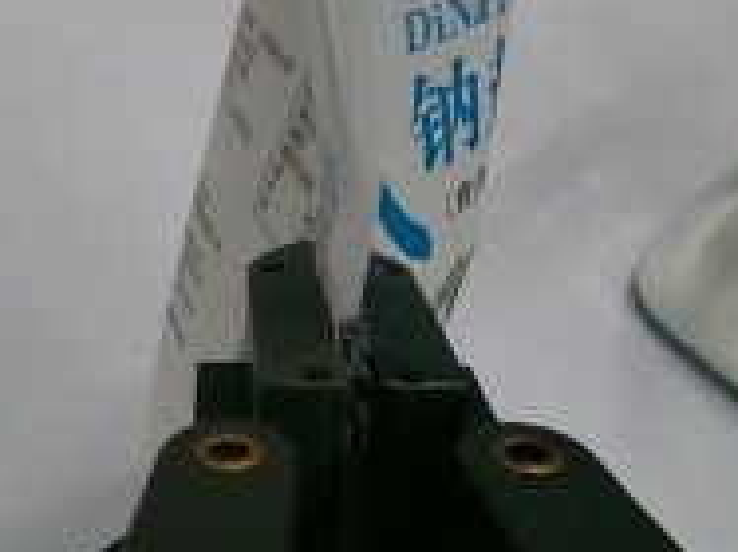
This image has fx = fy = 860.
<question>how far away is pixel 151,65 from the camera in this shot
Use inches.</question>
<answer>Close to 10.6 in.</answer>
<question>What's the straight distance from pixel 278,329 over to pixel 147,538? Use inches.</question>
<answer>They're about 1.3 in apart.</answer>
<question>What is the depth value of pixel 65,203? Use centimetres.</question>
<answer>Maybe 21.9 cm.</answer>
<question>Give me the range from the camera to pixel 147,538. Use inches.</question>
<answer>2.4 in, roughly.</answer>
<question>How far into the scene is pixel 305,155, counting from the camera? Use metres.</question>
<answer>That's 0.118 m.</answer>
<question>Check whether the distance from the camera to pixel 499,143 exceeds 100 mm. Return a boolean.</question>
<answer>True</answer>
